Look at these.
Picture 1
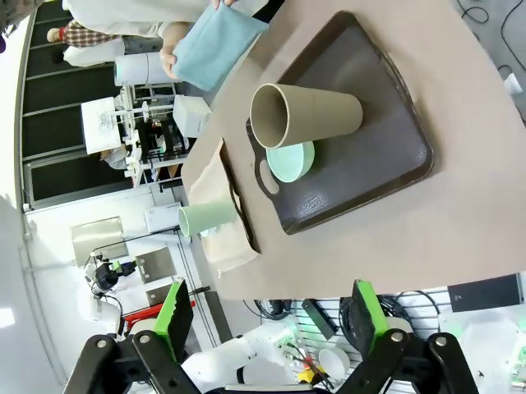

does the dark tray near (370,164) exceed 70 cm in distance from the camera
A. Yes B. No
B.
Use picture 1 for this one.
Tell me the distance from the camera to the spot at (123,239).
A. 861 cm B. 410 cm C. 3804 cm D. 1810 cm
B.
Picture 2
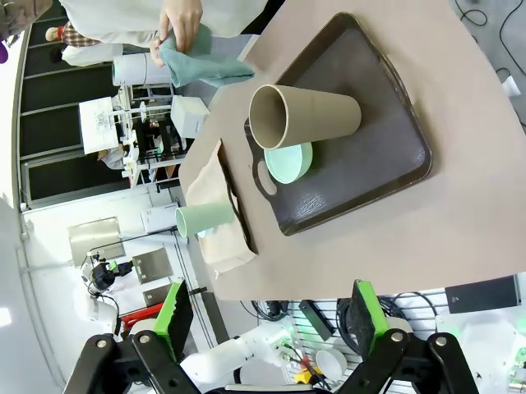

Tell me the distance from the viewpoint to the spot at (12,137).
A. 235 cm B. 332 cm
B.
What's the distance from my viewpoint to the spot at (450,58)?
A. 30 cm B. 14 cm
A.
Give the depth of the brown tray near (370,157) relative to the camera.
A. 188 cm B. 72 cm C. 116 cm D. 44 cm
D.
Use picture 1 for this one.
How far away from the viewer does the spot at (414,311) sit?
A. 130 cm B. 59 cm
B.
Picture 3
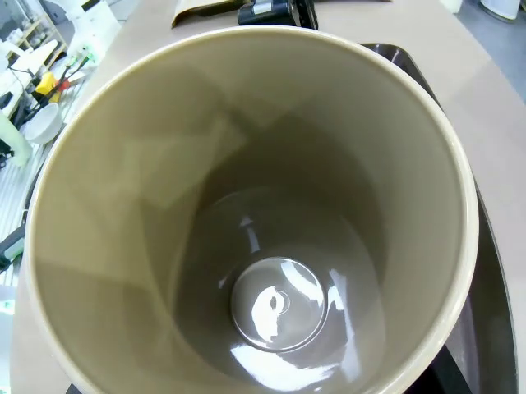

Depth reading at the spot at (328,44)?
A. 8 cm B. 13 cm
A.
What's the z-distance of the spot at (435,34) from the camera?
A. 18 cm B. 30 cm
B.
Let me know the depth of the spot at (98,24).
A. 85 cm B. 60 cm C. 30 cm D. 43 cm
B.
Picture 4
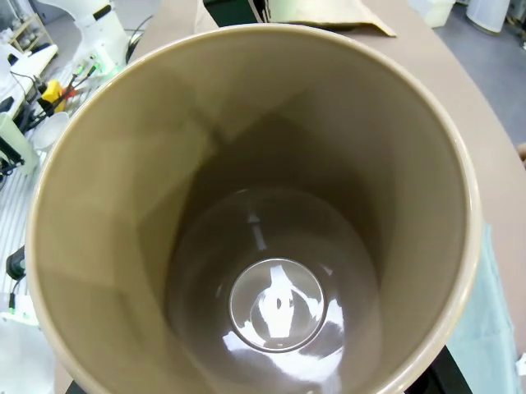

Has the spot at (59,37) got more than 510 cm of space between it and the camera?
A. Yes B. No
B.
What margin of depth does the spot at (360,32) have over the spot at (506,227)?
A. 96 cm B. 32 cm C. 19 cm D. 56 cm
C.
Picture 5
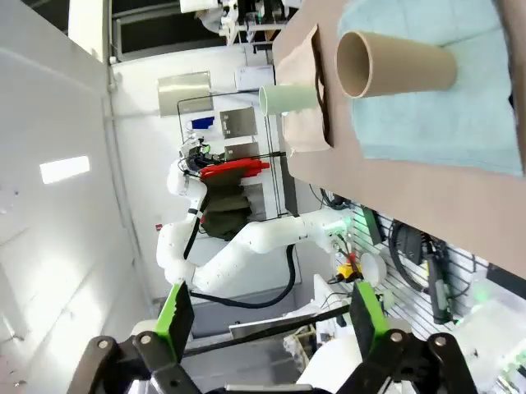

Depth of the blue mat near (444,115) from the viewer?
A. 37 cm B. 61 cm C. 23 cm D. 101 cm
A.
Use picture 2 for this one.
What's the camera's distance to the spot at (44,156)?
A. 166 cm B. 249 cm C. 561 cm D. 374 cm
D.
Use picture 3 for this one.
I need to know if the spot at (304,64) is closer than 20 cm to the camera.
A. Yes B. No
A.
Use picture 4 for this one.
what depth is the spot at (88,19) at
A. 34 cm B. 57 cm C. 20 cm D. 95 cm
B.
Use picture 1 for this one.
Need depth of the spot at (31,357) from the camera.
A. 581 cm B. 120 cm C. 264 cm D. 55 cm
C.
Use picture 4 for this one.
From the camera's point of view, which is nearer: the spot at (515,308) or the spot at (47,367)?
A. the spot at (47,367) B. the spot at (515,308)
B.
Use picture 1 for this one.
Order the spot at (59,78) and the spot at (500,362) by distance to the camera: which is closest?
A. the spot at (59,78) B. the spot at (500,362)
B.
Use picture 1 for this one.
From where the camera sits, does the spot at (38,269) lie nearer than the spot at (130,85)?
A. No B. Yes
A.
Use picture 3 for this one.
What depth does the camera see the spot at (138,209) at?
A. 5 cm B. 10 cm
B.
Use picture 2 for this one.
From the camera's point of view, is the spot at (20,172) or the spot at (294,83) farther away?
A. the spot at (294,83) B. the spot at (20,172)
B.
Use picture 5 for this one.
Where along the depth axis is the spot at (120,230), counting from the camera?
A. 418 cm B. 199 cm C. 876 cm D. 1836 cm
A.
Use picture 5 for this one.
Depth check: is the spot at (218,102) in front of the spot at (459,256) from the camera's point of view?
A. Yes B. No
B.
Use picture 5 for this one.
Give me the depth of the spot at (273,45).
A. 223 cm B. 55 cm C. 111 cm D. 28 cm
C.
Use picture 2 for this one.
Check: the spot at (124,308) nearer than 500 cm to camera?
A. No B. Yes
B.
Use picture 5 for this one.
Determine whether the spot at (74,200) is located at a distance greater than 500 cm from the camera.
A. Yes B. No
B.
